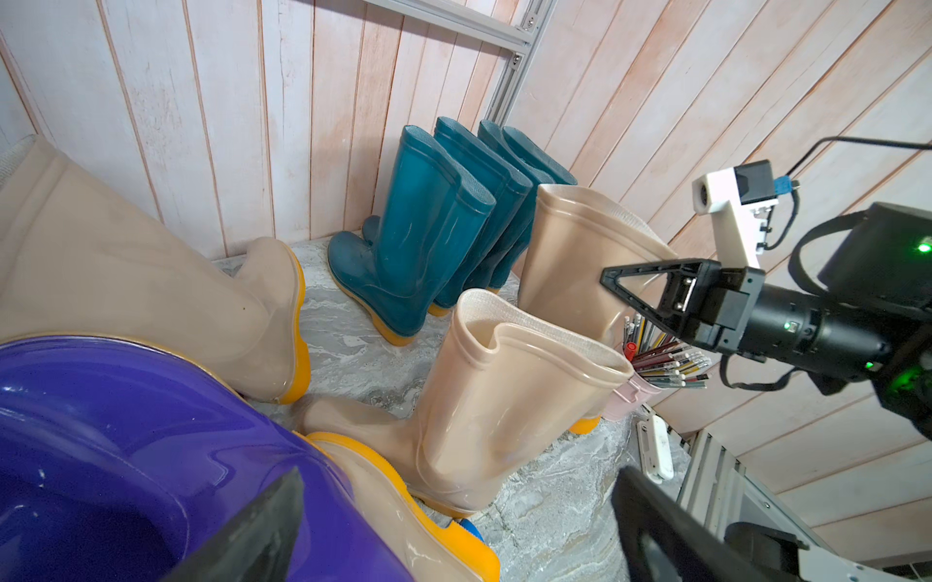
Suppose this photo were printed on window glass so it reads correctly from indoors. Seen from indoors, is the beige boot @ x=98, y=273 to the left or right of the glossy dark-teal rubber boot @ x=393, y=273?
left
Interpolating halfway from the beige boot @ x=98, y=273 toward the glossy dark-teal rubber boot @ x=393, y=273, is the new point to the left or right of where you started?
right
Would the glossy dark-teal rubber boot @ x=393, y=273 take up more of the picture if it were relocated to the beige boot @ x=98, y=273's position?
yes
